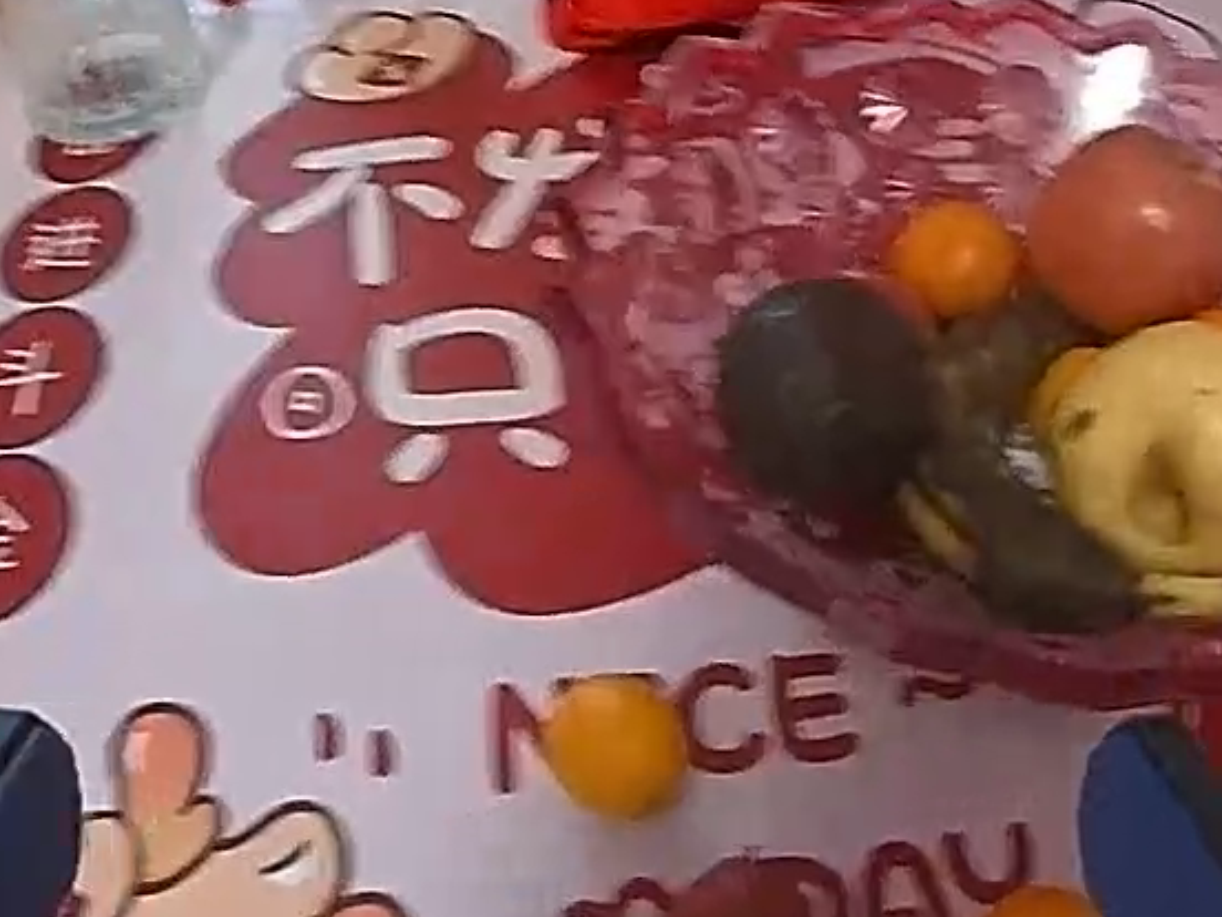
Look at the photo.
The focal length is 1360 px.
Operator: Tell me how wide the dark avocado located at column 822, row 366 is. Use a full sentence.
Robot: The physical width of the dark avocado located at column 822, row 366 comes out to 5.3cm.
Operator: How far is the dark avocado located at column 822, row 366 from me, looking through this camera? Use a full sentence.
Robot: In this image, the depth of the dark avocado located at column 822, row 366 is roughly 31.5cm.
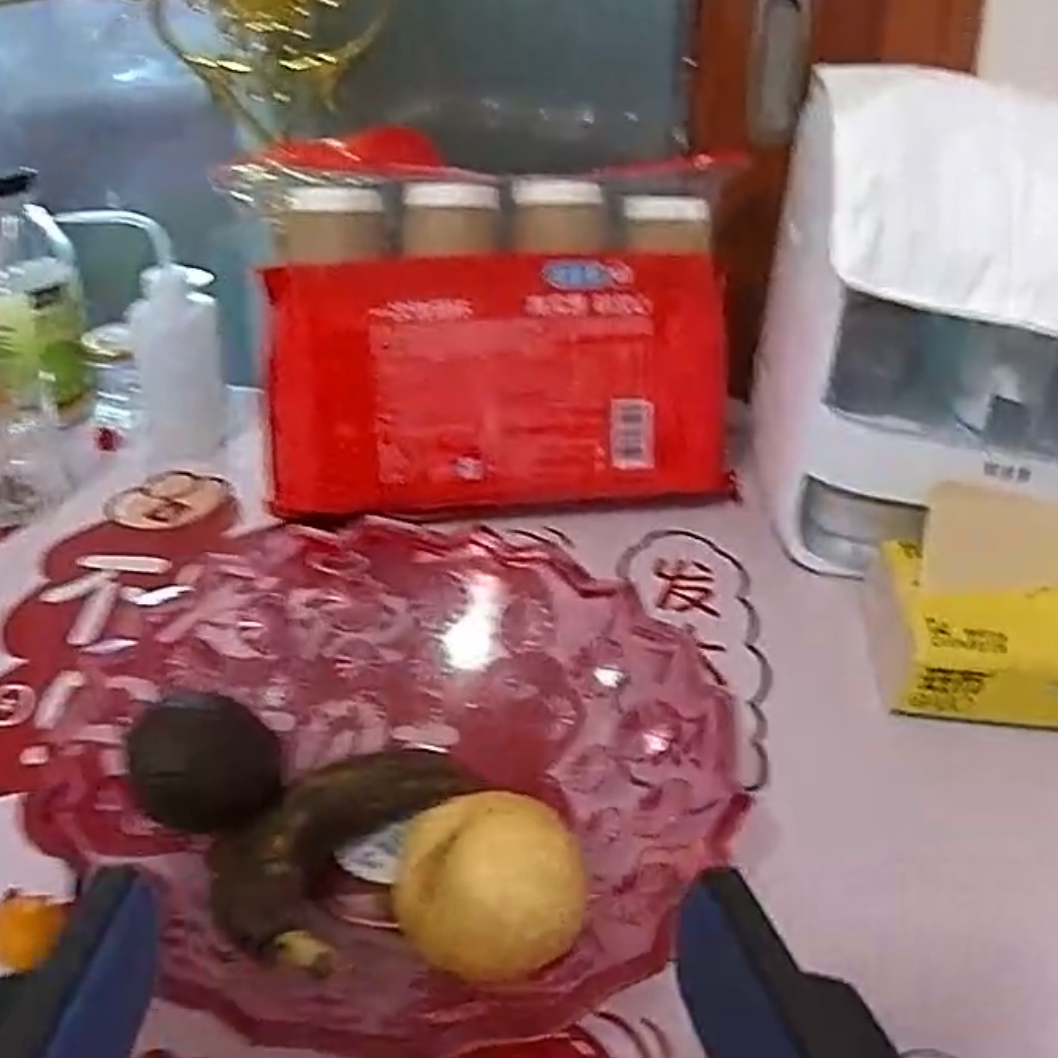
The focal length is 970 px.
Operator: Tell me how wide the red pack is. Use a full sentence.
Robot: The physical width of the red pack comes out to 14.9cm.
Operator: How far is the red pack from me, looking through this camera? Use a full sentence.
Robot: In this image, the depth of the red pack is roughly 54.1cm.
